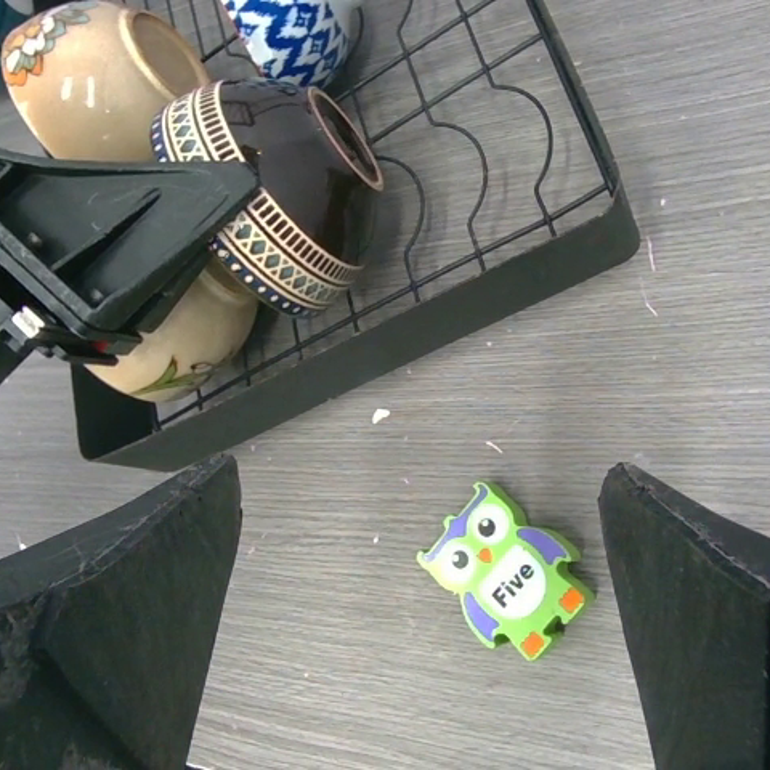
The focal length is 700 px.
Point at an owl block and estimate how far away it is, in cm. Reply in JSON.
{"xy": [499, 560], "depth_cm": 30.0}
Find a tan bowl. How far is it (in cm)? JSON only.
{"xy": [98, 60], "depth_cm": 34.7}
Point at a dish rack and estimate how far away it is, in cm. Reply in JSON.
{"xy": [504, 220], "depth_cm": 34.1}
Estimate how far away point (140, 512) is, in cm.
10.8
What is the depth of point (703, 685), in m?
0.095
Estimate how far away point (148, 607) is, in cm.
10.1
